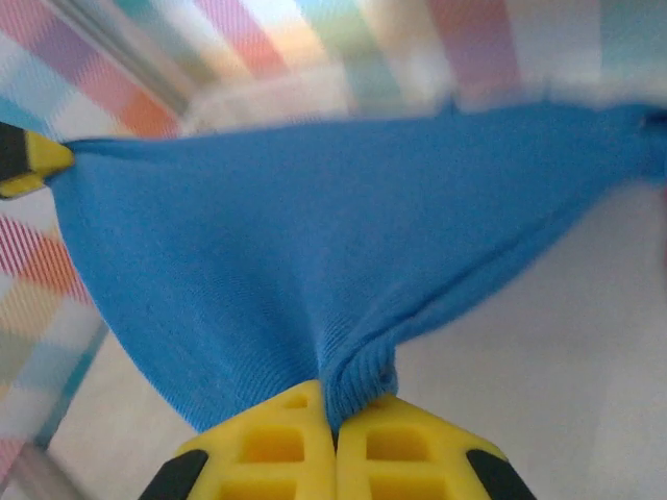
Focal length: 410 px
> What distance is there between pixel 616,423 and pixel 525,367 in metres?
0.078
> Which is further into the scene, pixel 31,261 or pixel 332,395?
pixel 31,261
> i need the depth for pixel 616,423
(Unit: metres)
0.326
